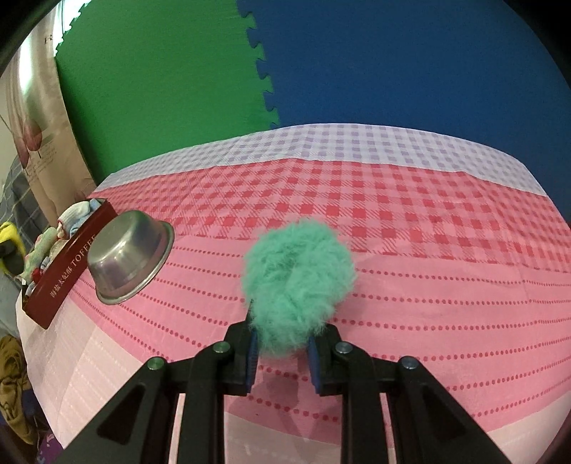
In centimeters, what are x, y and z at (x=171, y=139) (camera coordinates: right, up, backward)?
(-29.1, 28.2, -47.8)

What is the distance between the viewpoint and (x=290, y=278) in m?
0.099

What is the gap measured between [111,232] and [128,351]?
132 millimetres

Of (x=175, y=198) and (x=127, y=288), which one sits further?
(x=175, y=198)

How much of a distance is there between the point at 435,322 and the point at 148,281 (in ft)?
0.801

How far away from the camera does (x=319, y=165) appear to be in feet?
0.905

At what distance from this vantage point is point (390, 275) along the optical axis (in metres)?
0.144

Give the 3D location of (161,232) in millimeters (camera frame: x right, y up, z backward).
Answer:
(-135, 15, -220)

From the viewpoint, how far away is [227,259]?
18.7cm

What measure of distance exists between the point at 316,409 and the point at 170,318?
127 mm

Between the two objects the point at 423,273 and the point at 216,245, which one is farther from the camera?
the point at 216,245

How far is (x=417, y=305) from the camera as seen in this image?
0.403 ft

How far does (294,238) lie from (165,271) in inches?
5.69

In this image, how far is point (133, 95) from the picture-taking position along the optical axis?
386 mm

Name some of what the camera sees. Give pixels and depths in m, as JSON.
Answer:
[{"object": "tabletop", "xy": [428, 250], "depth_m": 0.150}, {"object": "green fluffy scrunchie", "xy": [298, 282], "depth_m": 0.095}, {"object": "upturned steel bowl", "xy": [129, 255], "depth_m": 0.177}]

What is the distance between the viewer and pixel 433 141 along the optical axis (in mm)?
279

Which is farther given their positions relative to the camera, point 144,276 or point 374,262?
point 144,276

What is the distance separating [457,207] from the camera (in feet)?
0.571
